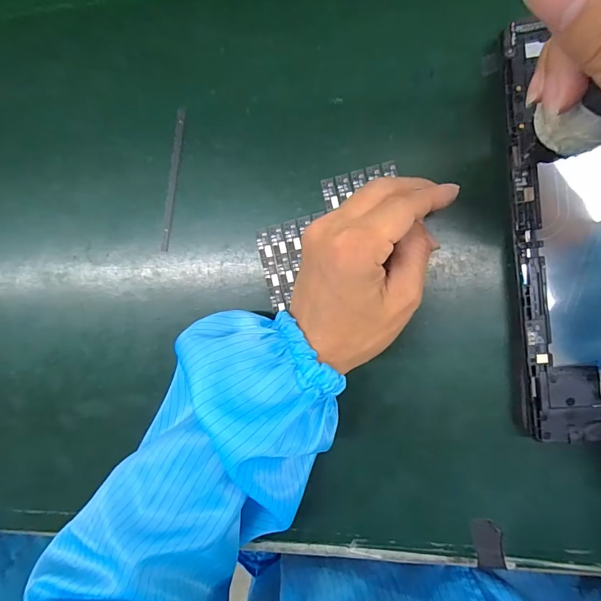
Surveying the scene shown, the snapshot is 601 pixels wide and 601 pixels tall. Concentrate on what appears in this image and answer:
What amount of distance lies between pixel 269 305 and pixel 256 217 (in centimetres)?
6.1

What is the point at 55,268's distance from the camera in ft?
0.928

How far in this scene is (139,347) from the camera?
0.277m

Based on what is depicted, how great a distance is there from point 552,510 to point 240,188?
0.294m

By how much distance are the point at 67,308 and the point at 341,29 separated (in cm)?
27.5

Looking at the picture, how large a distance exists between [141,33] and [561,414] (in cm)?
37.5

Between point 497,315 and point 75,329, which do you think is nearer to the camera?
point 497,315

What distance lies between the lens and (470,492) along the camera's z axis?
0.248 metres

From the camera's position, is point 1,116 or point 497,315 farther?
point 1,116

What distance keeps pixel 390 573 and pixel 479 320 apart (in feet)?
0.632

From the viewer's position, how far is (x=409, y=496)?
0.252 m

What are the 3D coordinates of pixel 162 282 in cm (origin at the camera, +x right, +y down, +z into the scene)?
(-9.9, -1.3, 27.1)

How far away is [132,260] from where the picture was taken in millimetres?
273

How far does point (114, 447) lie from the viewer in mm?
279

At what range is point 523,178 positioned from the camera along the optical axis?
0.219m

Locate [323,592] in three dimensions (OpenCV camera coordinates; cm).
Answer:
(1.4, 18.2, 23.6)

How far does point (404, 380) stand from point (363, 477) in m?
0.071

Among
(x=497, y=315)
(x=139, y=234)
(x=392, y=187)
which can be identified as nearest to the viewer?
(x=392, y=187)

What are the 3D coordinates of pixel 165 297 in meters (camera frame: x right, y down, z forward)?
(-0.097, -0.002, 0.272)

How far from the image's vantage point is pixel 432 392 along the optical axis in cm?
24.7

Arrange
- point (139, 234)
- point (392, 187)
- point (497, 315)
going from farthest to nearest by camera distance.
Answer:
point (139, 234) > point (497, 315) > point (392, 187)

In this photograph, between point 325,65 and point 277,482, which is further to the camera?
point 325,65

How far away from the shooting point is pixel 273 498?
0.210 metres
